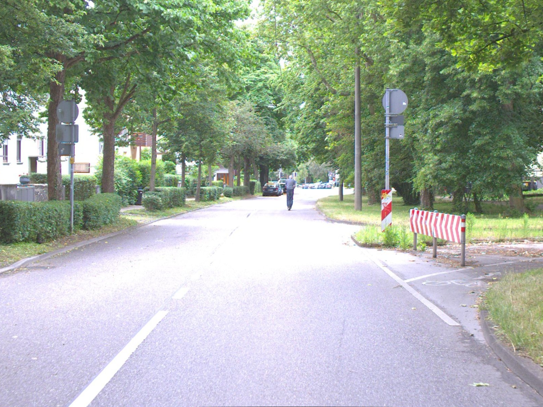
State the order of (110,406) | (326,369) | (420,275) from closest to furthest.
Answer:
(110,406) < (326,369) < (420,275)

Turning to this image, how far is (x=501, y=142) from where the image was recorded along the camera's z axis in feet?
134

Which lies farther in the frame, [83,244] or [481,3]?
[83,244]

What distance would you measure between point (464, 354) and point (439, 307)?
370 centimetres

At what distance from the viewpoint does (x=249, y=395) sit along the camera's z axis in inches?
333

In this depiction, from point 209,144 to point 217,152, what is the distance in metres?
0.96

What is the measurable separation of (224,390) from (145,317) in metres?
4.39

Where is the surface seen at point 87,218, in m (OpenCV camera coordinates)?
(-4.65, 0.37, 29.49)

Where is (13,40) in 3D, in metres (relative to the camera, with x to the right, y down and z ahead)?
(-5.05, -3.18, 22.85)

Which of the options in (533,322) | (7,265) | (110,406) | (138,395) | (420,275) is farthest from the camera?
(7,265)

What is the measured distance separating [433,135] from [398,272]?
23950 mm

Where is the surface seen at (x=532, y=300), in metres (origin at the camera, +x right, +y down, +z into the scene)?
(2.88, 1.06, 12.78)

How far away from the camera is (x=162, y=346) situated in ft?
35.0

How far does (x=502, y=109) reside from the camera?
4133cm

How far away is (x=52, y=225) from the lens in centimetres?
2556

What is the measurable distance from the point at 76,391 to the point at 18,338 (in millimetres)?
2959

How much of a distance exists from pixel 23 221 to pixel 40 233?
1.37 metres

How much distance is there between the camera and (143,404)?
7984 millimetres

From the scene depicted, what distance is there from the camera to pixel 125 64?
119ft

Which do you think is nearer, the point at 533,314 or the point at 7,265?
the point at 533,314

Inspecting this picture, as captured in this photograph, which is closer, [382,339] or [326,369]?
[326,369]

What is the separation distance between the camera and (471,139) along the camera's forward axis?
41800mm

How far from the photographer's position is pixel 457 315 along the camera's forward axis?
1342 cm
